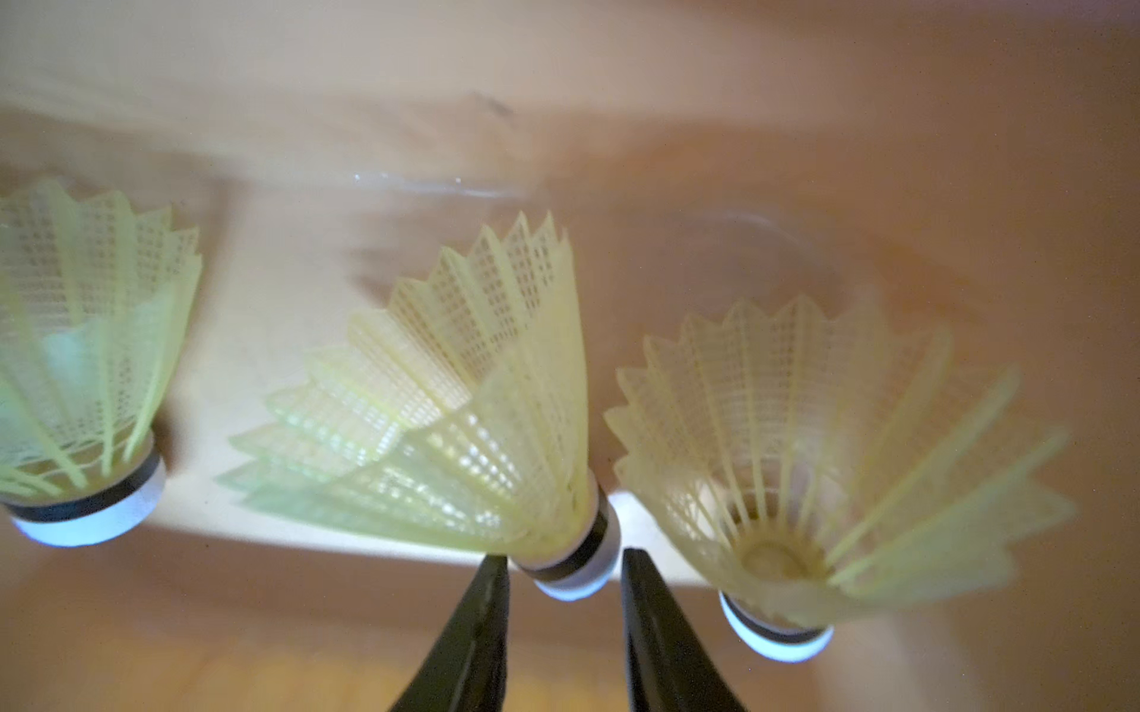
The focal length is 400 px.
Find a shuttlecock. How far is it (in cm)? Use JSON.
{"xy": [101, 273], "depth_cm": 10.0}
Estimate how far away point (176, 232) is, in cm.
9.6
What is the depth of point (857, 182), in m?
0.09
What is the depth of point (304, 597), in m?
0.13
